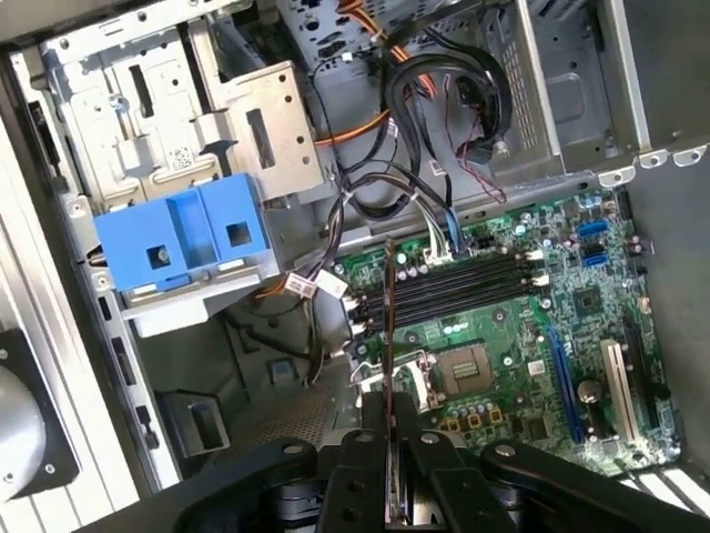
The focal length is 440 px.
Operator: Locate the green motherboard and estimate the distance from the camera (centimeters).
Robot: (577, 322), 35.9 cm
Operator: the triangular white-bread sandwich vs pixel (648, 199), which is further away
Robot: This photo doesn't show any triangular white-bread sandwich.
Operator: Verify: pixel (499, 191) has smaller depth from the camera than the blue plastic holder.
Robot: no
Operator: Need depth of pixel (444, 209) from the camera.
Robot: ~31.8 cm
